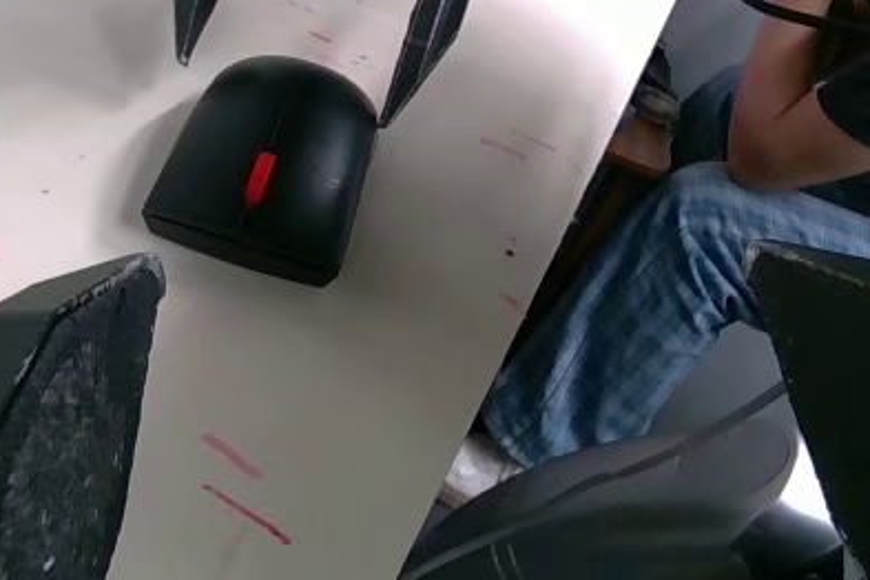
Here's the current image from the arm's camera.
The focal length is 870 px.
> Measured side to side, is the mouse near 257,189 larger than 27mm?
Yep.
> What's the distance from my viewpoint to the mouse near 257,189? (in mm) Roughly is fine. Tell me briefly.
About 244mm.
